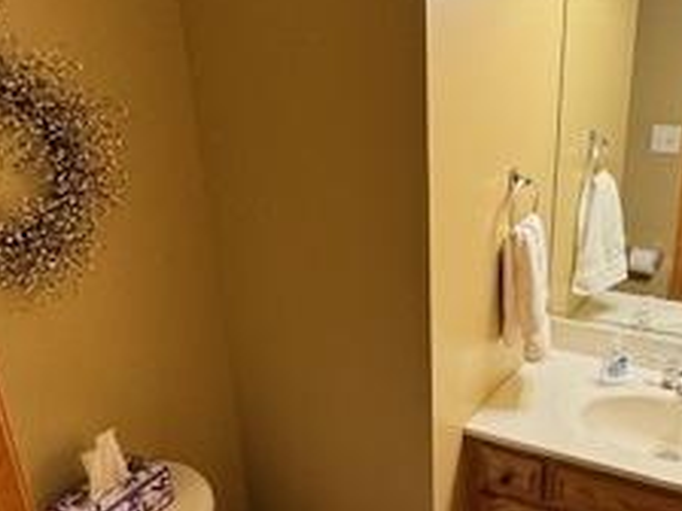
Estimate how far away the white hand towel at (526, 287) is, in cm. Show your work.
Opposite edges: (521, 217), (529, 361)
Physical size ≈ 36.3 cm
Size in the image = √((529 - 521)² + (361 - 217)²) = 144 px
Focal length ≈ 790 px
Depth = focal length · physical size / size in the image = 790 · 36.3 / 144 = 199.1 cm
